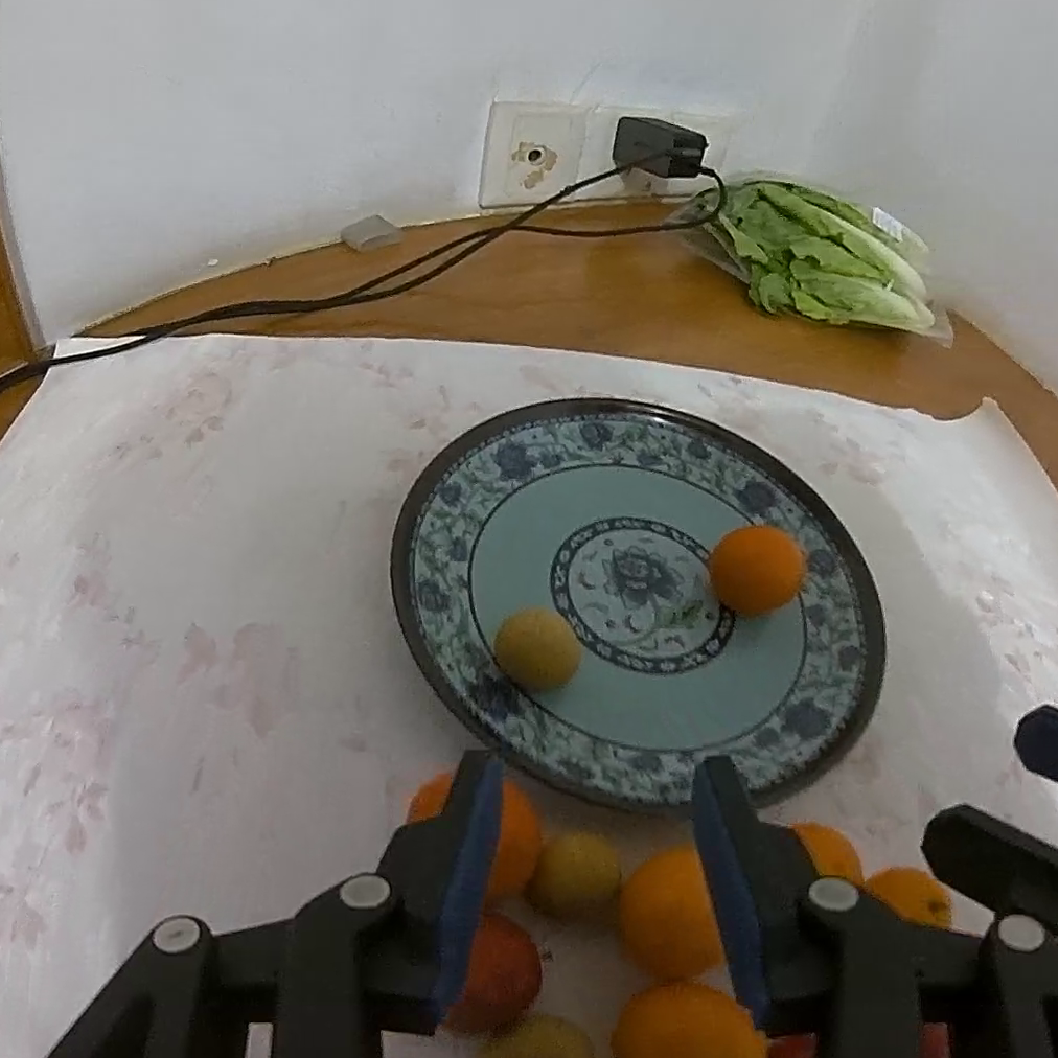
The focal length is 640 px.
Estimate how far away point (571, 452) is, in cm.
25.5
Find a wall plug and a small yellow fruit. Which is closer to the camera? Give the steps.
Wall plug: pixel (658, 145), depth ≈ 40.0 cm
Small yellow fruit: pixel (536, 646), depth ≈ 18.2 cm
Compare the depths: 18.2 < 40.0
Closer to the camera: small yellow fruit
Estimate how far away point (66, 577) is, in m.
0.179
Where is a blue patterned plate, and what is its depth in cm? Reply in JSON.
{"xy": [513, 477], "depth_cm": 24.0}
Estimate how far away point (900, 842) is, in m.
0.192
